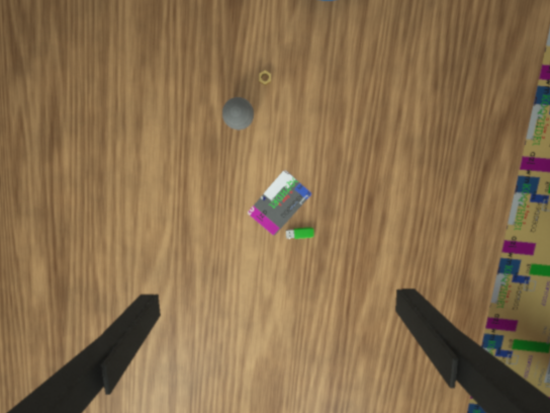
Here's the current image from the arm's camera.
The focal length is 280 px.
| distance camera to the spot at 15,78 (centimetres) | 40.2 |
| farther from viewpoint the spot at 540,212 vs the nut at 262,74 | spot at 540,212 |
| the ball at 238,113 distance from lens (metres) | 0.359 |
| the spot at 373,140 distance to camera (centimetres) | 40.0 |
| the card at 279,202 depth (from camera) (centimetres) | 42.1 |
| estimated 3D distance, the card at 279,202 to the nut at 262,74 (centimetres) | 18.2 |
